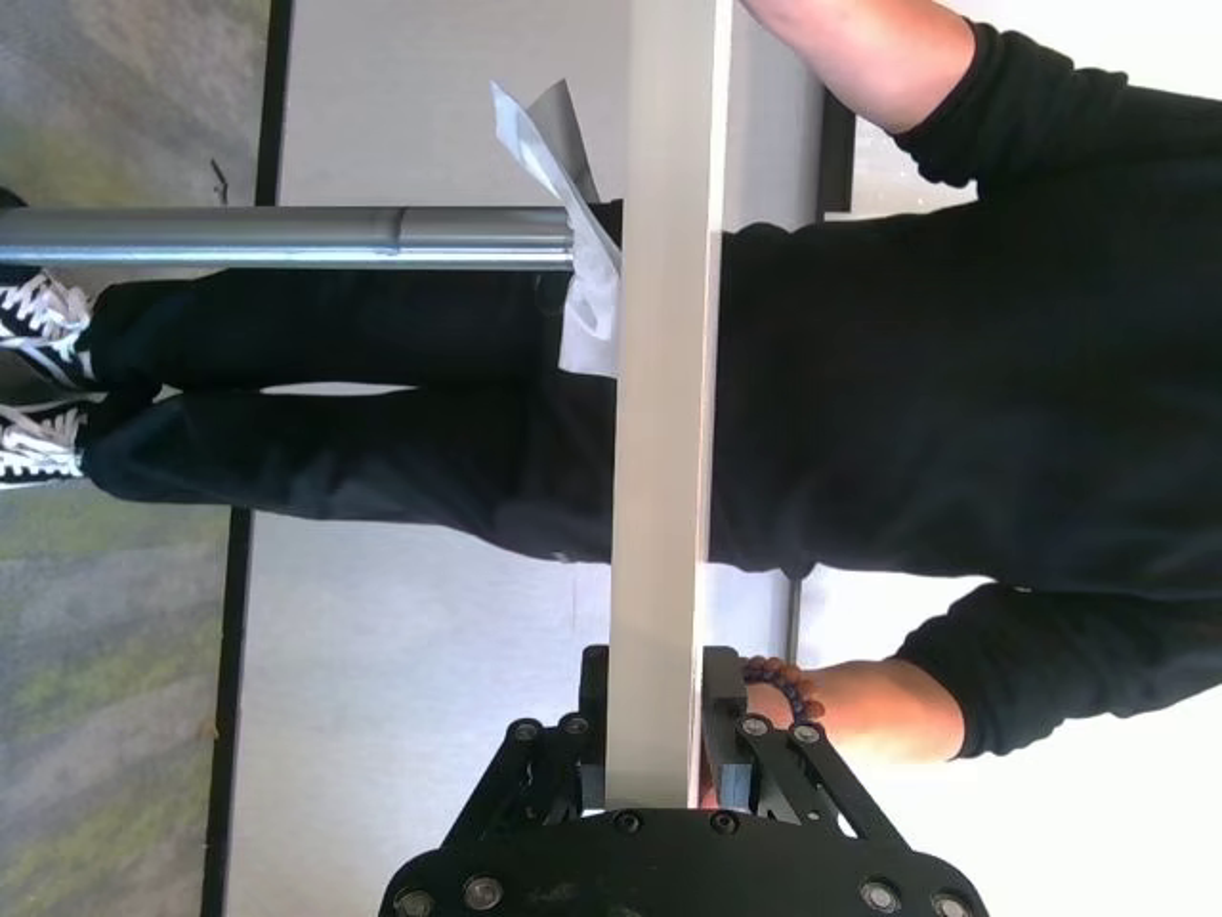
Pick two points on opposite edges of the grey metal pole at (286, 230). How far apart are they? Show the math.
Actual size ~ 2.6 cm
Endpoints: (286, 208), (286, 265)
Apparent size = 265 - 208 = 57 px
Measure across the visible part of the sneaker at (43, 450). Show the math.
Actual size ~ 9.1 cm
Endpoints: (43, 405), (43, 482)
Apparent size = 482 - 405 = 77 px
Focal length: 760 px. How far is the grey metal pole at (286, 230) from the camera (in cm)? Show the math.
Distance from the camera = focal length * actual size / apparent size = 760 * 2.6 / 57 = 34.7 cm
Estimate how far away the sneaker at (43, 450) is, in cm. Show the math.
Distance from the camera = focal length * actual size / apparent size = 760 * 9.1 / 77 = 89.8 cm
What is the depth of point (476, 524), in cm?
77.7
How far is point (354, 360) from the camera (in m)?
0.80
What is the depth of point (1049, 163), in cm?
59.4
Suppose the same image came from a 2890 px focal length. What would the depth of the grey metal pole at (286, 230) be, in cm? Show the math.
Distance from the camera = focal length * actual size / apparent size = 2890 * 2.6 / 57 = 131.8 cm
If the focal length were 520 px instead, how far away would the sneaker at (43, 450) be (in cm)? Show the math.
Distance from the camera = focal length * actual size / apparent size = 520 * 9.1 / 77 = 61.5 cm
